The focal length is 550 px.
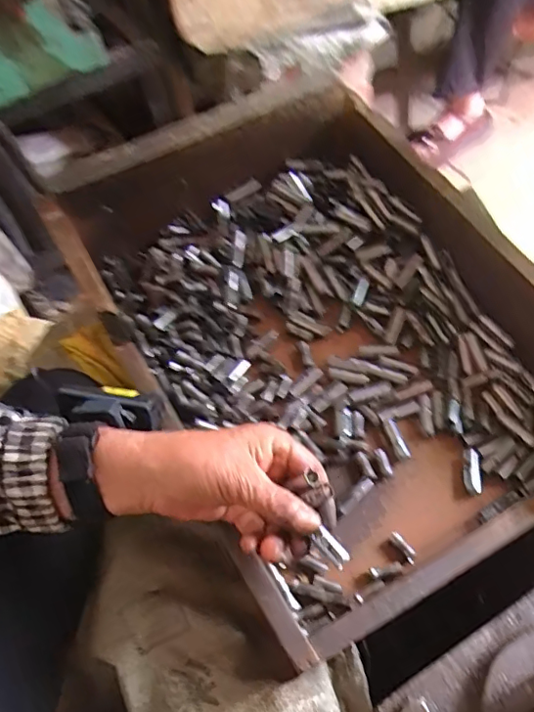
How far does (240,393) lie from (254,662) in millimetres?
226

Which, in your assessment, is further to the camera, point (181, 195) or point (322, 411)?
point (181, 195)

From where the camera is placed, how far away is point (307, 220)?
57.9 centimetres

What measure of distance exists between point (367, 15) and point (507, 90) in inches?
26.89

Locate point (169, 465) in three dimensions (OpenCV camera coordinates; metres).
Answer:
(-0.059, 0.068, 0.333)

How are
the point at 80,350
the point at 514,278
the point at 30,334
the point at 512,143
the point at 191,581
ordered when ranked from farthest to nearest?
the point at 512,143
the point at 30,334
the point at 80,350
the point at 514,278
the point at 191,581

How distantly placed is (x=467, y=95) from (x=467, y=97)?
0.01 meters

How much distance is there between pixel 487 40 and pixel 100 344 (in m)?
1.06

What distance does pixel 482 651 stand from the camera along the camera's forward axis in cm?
35.2

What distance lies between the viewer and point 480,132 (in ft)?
4.54

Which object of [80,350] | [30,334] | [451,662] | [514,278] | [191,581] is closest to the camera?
[451,662]

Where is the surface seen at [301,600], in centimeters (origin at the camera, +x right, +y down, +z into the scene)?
(2.7, 19.2, 40.6)

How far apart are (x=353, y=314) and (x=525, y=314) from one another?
157 mm

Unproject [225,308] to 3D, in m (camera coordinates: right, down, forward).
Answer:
(-0.040, -0.043, 0.554)

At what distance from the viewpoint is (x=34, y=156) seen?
1.08 metres

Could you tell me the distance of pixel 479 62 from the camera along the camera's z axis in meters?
1.20

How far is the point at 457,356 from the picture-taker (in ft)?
1.65

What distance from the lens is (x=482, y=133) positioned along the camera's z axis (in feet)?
4.56

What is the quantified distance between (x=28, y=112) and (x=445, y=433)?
817 mm

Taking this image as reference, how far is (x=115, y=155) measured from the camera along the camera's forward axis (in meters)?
0.53

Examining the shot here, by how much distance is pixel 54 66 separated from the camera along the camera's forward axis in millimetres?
925

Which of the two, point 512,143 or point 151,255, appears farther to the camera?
point 512,143

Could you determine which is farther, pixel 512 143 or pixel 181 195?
pixel 512 143
